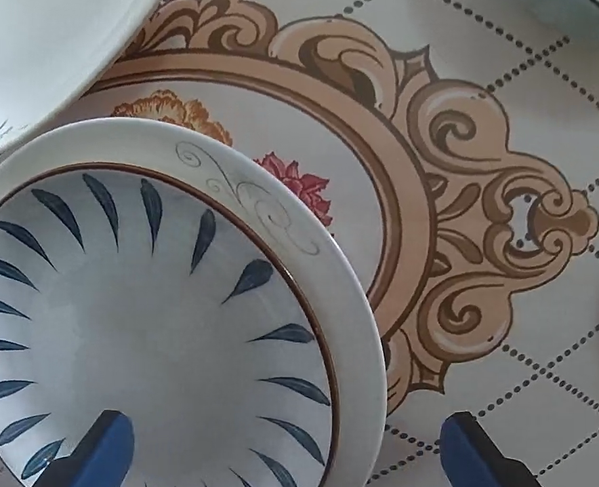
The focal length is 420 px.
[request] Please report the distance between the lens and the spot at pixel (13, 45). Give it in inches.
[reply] 6
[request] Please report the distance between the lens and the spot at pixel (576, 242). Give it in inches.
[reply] 6
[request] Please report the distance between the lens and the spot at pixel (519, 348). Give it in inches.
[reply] 6
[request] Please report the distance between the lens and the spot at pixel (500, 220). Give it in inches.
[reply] 6
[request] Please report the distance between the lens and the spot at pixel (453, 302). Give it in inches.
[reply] 6
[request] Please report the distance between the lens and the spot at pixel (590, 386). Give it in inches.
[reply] 6
